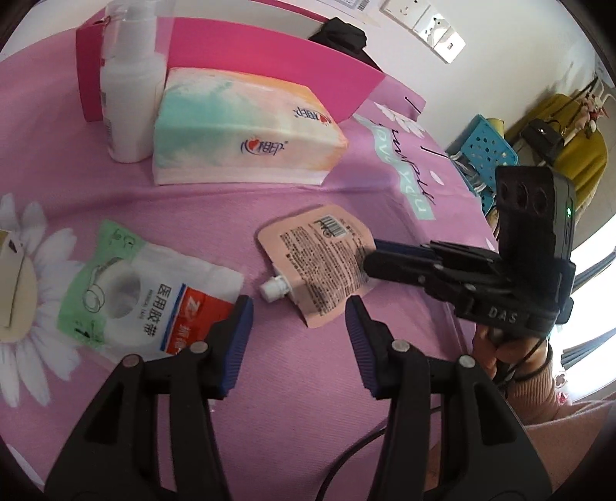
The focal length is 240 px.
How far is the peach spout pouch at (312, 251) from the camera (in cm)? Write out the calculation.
True size ~ 7.3 cm
Opposite edges: (300, 214), (334, 318)
Size in pixels = sqrt((334 - 300)**2 + (318 - 214)**2) = 109 px
Distance from the camera = focal length * true size / size in pixels = 240 * 7.3 / 109 = 16.1 cm
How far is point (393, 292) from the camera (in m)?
0.182
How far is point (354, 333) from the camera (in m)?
0.103
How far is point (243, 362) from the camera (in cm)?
11.2
